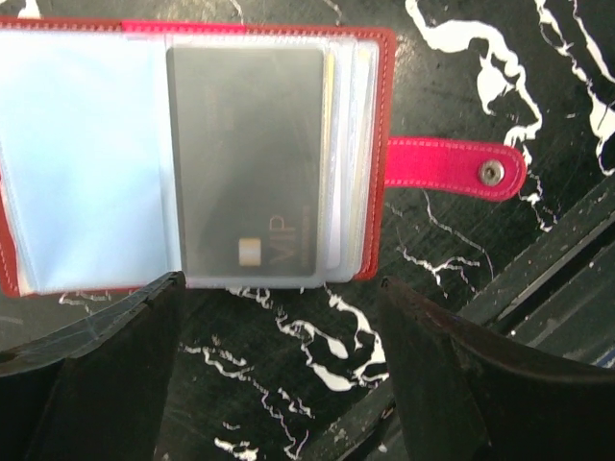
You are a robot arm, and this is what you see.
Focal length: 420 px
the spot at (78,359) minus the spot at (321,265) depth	-0.10 meters
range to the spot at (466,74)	0.18 meters
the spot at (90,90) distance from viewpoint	0.14 meters
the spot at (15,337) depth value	0.17 meters
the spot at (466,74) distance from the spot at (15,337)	0.23 meters
